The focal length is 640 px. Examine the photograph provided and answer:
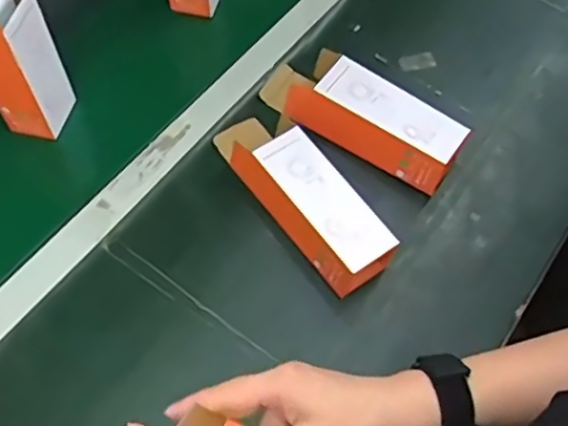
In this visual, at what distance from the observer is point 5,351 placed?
643 millimetres

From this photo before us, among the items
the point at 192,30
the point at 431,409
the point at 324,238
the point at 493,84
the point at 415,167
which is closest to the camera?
the point at 431,409

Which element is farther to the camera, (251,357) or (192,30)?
(192,30)

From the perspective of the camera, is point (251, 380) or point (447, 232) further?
point (447, 232)

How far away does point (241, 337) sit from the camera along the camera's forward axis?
65.5 centimetres

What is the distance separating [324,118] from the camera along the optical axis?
2.460 feet

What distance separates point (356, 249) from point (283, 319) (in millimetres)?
106

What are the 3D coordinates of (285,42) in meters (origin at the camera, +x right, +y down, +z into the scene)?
(0.003, -0.220, 0.832)

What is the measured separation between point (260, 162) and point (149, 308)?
0.192 metres

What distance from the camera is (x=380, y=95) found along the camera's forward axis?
0.736m

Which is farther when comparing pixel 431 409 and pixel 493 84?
pixel 493 84

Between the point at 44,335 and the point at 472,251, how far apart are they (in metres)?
0.463

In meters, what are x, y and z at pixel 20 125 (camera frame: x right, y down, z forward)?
(-0.299, -0.099, 0.736)

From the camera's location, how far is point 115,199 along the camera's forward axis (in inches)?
28.32

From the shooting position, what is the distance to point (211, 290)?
0.675m

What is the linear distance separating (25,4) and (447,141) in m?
0.461

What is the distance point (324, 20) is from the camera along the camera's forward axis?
81.9 cm

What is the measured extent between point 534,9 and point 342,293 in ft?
1.758

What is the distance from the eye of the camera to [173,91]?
97.3 cm

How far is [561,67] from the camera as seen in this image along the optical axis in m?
0.863

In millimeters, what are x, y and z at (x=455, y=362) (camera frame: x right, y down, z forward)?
(108, 94, 403)

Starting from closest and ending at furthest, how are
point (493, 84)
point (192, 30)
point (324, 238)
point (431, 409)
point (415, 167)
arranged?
point (431, 409)
point (324, 238)
point (415, 167)
point (493, 84)
point (192, 30)

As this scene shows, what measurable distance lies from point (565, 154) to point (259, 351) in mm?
438
